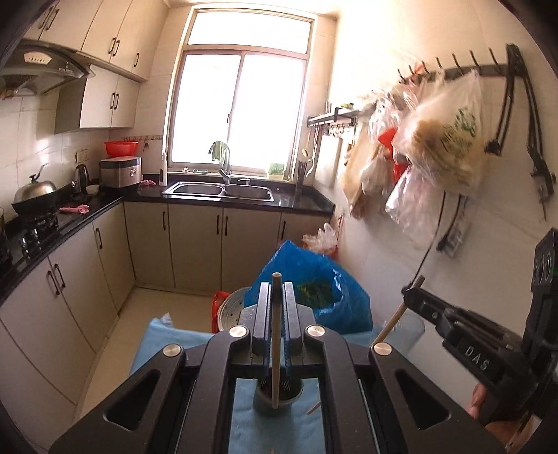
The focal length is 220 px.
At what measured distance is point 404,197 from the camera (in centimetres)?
54.3

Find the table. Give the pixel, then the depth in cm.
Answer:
[152,337], 41.5 cm

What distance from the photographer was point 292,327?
81mm

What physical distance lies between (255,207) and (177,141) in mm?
1060

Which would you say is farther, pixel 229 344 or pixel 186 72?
pixel 186 72

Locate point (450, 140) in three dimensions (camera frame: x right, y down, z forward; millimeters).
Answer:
(374, -201, 315)

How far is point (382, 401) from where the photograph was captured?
46mm

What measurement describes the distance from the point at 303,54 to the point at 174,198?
165.0cm

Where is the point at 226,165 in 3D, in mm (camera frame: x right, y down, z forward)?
(-383, -518, 1546)

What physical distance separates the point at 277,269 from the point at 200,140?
4.936 ft

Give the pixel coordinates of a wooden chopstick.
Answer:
[276,349]

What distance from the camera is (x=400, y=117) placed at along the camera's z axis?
466mm

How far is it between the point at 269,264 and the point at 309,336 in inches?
24.54

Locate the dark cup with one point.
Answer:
(265, 402)

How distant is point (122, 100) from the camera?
1088 millimetres

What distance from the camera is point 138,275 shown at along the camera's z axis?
1415mm

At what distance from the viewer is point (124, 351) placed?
35.86 inches

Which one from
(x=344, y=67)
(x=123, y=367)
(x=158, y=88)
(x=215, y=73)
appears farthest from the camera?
(x=215, y=73)

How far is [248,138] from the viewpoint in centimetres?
171.0
